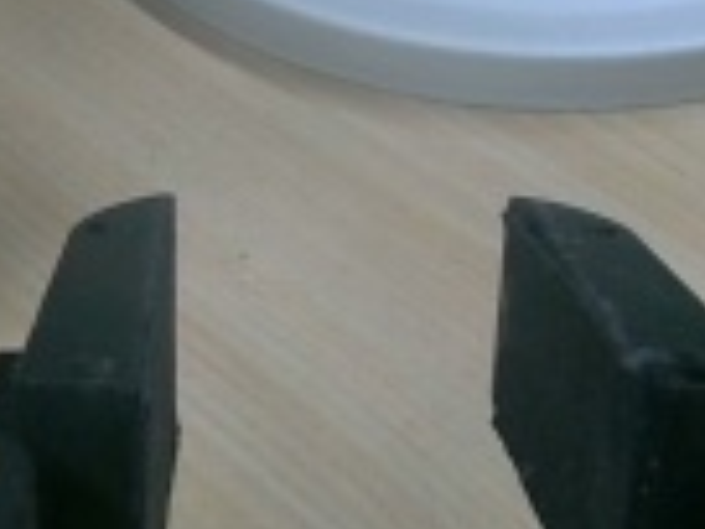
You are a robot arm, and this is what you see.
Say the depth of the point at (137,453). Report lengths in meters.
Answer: ~0.07 m
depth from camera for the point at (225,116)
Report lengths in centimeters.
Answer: ~19 cm
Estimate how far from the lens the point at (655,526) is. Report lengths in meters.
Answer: ~0.07 m
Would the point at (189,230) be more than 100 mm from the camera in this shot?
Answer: Yes
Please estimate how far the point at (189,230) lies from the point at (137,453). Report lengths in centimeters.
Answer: ~11 cm
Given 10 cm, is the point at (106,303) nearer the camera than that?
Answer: Yes
